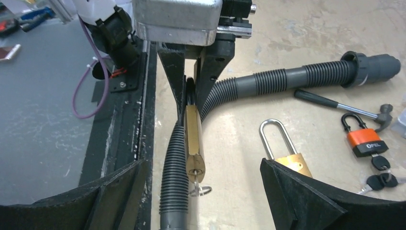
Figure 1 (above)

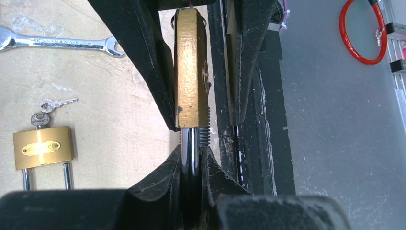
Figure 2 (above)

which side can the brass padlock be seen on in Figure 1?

right

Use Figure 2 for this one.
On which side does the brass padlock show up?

left

